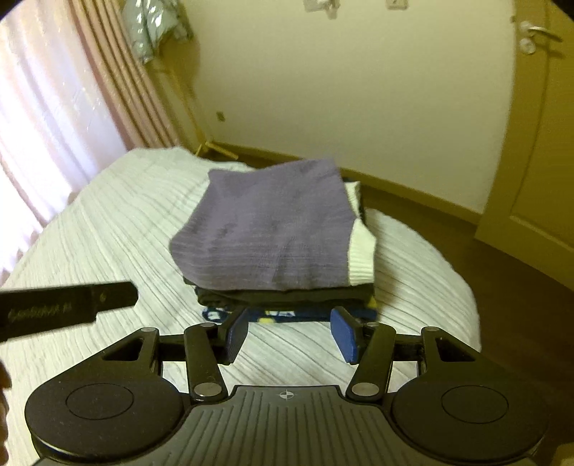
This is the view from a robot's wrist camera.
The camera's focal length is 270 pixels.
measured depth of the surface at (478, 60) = 587 mm
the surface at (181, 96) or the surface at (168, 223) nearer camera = the surface at (168, 223)
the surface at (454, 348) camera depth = 70 mm
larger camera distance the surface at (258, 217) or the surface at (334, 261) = the surface at (258, 217)
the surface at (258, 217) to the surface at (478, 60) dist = 986 mm
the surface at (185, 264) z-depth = 340 mm
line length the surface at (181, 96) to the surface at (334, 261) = 1940 mm
